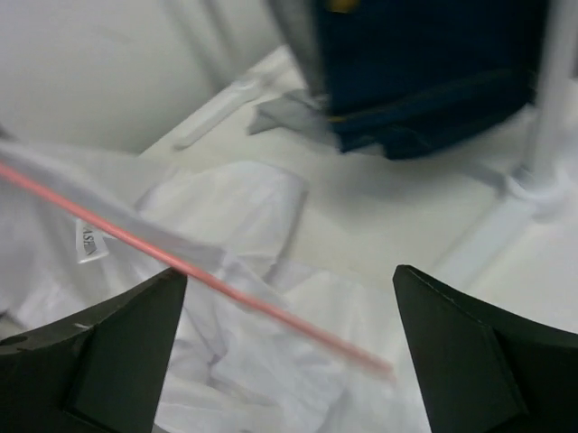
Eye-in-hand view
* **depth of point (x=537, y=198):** 34.3 centimetres
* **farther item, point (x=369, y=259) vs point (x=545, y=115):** Point (x=369, y=259)
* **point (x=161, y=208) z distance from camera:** 56.0 centimetres
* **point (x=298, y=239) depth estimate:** 43.9 centimetres
